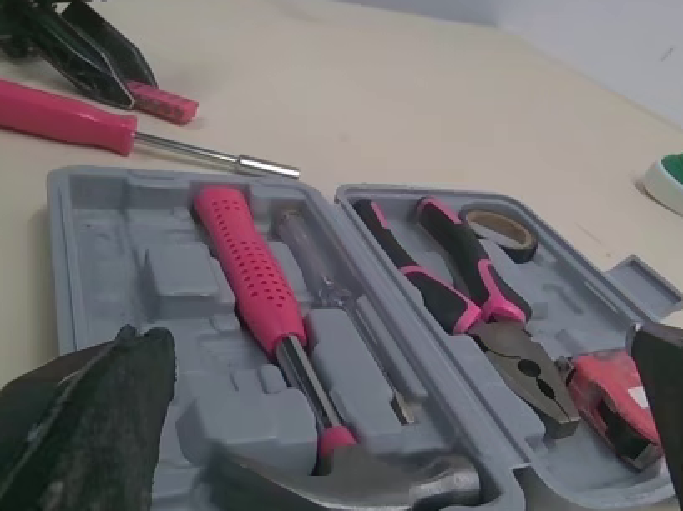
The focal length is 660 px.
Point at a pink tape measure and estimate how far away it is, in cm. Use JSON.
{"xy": [612, 393], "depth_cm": 24.0}
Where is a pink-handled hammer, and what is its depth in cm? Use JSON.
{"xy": [244, 268], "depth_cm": 25.0}
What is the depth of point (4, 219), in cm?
26.6
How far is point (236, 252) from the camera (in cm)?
25.9
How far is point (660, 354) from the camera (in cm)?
9.1
